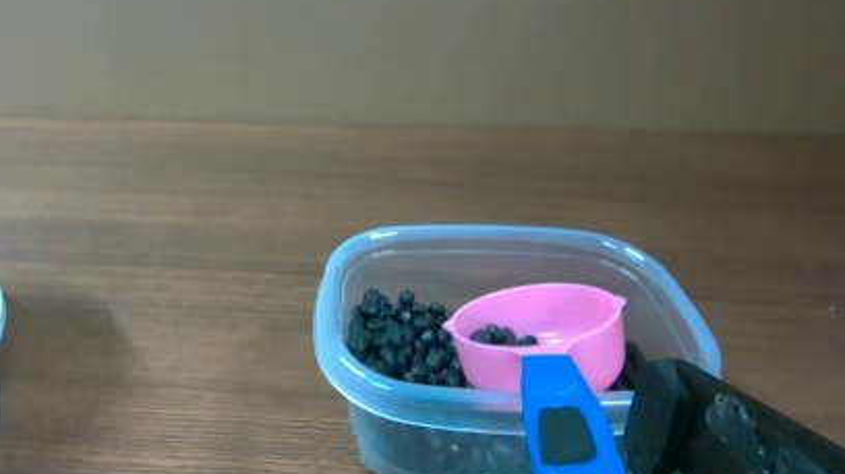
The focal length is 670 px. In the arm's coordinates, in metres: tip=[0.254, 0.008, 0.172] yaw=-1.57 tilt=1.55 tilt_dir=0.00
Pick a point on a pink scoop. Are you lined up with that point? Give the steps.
Pink scoop: pixel (568, 313)
Going straight down, the gripper lands: below the image
Gap right in the image ≈ 0.117 m
Gap up in the image ≈ 0.185 m
Image right, in the arm's axes = (cos(yaw), sin(yaw)) = (cos(-1.57), sin(-1.57)) = (0.001, -1.000)
Image up, in the arm's axes = (-sin(yaw), cos(yaw)) = (1.000, 0.001)
Move = gap right × image right + gap up × image up = 0.117 × (0.001, -1.000) + 0.185 × (1.000, 0.001) = (0.185, -0.117) m
Target = tip + move = (0.254, 0.008) + (0.185, -0.117) = (0.439, -0.109) m
Distance to move = √(0.185² + (-0.117)²) = 0.219 m
Lined up (within 0.02 m)? 0.219 ≥ 0.02, so no
